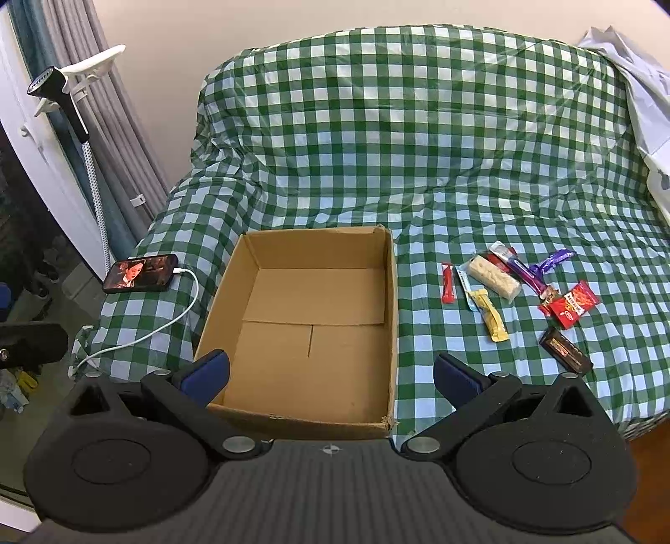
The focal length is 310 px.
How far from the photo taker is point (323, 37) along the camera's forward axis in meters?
0.594

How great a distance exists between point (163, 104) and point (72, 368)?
90.1 cm

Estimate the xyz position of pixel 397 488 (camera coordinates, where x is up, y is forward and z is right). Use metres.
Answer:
(-0.036, 0.045, 0.011)

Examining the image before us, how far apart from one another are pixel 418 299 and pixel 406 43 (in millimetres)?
594

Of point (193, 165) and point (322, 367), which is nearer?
point (322, 367)

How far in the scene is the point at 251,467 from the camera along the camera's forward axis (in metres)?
0.050

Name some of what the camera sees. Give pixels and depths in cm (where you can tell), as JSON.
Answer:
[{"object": "garment steamer", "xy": [76, 119]}, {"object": "empty cardboard box", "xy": [318, 251], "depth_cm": 59.9}, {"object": "yellow bar", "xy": [492, 318], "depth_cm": 49.9}, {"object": "red packet", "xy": [573, 307], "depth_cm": 48.4}, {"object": "thin red stick", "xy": [447, 282], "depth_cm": 59.1}, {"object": "phone", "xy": [140, 273], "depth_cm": 49.6}]

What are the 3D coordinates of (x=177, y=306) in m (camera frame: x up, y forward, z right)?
(-0.045, 0.492, -0.263)

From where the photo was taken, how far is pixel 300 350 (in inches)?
20.57

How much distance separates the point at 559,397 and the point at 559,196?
84.2 cm

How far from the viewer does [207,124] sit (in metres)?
0.740

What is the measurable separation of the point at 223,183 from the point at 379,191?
39.1cm

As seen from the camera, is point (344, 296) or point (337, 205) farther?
point (337, 205)

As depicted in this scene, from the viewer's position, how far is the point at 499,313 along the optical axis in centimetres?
52.8

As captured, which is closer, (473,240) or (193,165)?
(473,240)

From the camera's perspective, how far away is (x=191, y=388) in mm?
99

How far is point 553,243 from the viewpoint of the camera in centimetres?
60.0

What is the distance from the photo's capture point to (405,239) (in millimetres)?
687
